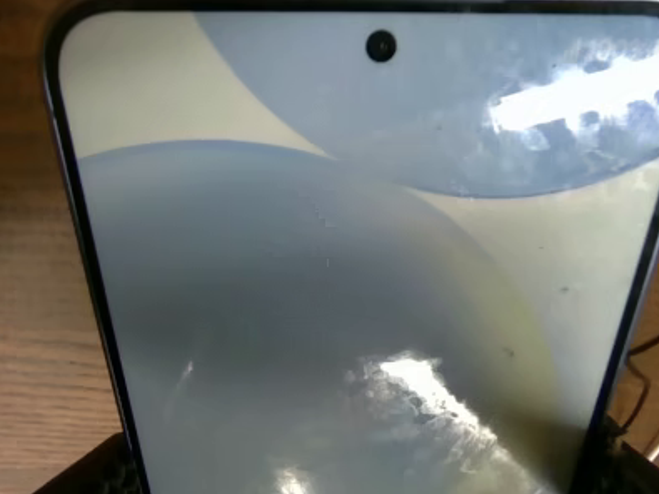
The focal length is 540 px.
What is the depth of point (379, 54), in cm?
6.0
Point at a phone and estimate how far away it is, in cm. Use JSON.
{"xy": [372, 167], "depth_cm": 6.6}
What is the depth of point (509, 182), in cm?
6.7
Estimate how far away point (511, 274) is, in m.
0.07
